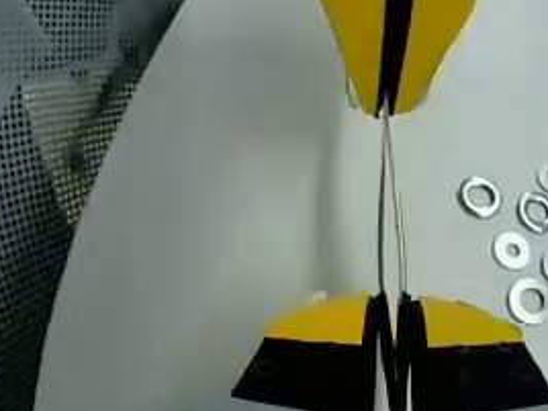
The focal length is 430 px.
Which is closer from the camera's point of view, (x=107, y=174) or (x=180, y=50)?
(x=107, y=174)

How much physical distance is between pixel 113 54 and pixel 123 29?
0.015 m

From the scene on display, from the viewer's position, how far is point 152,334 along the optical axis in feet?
0.487

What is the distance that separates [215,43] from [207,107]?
0.043m

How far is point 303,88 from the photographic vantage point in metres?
0.200

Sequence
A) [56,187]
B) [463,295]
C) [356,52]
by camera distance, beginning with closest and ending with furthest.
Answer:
[356,52], [463,295], [56,187]

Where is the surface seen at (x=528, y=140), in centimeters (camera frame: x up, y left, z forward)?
(2.8, -12.1, 17.9)

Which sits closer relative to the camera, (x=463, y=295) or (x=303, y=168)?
(x=463, y=295)

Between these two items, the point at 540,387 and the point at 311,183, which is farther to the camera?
the point at 311,183

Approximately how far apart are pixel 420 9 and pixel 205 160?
0.352 feet

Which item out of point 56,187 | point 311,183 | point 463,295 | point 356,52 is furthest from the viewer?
point 56,187

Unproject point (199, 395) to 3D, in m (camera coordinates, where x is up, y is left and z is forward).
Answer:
(-0.065, 0.029, 0.138)

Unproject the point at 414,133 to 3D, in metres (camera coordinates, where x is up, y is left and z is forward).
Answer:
(0.032, -0.063, 0.184)

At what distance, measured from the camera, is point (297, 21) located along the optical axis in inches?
8.83

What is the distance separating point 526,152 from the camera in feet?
0.577

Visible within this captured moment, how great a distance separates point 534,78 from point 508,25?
0.048 metres

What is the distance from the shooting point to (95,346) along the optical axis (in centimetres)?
14.6

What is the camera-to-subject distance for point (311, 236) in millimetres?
164

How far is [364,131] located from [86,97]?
0.150m

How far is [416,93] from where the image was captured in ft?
0.419

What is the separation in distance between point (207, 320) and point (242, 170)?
0.207 feet

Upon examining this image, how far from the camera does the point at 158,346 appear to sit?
146 millimetres

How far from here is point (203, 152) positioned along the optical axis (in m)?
0.185
